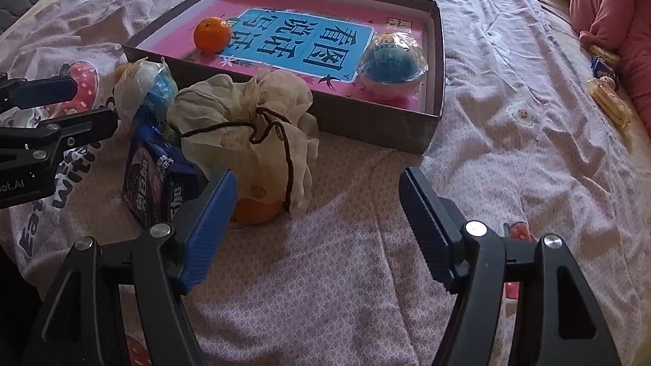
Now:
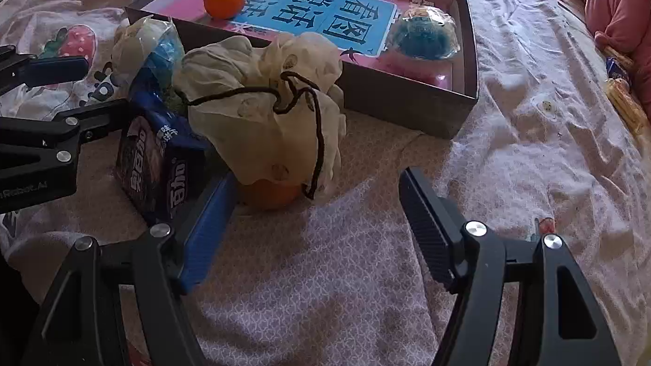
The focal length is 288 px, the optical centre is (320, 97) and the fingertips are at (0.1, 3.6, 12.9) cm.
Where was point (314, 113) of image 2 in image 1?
[283, 142]
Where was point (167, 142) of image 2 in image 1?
[165, 169]
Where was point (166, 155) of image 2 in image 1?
[165, 179]
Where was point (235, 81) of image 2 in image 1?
[220, 115]
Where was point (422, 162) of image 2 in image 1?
[392, 177]
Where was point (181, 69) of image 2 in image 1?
[174, 106]
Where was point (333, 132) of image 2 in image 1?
[302, 156]
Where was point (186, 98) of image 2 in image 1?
[179, 131]
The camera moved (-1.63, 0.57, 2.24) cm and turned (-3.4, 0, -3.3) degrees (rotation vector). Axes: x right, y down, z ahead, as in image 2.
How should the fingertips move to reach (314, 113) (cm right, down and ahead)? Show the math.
Same point in image 1: (283, 142)
Lens distortion: small
Without the rotation = (283, 142) rotated by (3.4, 0, 3.3) degrees = (281, 122)
Shift in x = 281 - 314 = -33 px
Pixels from centre = 281 - 320 = -39 px
Depth = (focal length * move right - pixels from centre * move ahead) / shift = (288 * (-1.63) - (-39) * 2.24) / (-33) = (-469.44 - (-87.36)) / (-33) = -382.08 / (-33) = 11.6 cm
Right of the camera = (x - centre x) * depth / focal length = (314 - 320) * 11.6 / 288 = -0.2 cm
Down from the camera = (y - centre y) * depth / focal length = (113 - 97) * 11.6 / 288 = 0.6 cm
Offset = (right, down, depth) - fingertips = (-0.2, 0.6, 11.6) - (0.1, 3.6, 12.9) = (-0.3, -3.0, -1.3) cm
Between the fingers? no
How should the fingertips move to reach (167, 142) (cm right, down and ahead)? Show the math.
Same point in image 1: (165, 169)
Lens distortion: too large to triangulate
Depth ~ 11.0 cm
Right of the camera ~ -6.6 cm
Down from the camera ~ 2.0 cm
Offset = (right, down, depth) - fingertips = (-6.6, 2.0, 11.0) - (0.1, 3.6, 12.9) = (-6.7, -1.6, -1.9) cm
Between the fingers? no
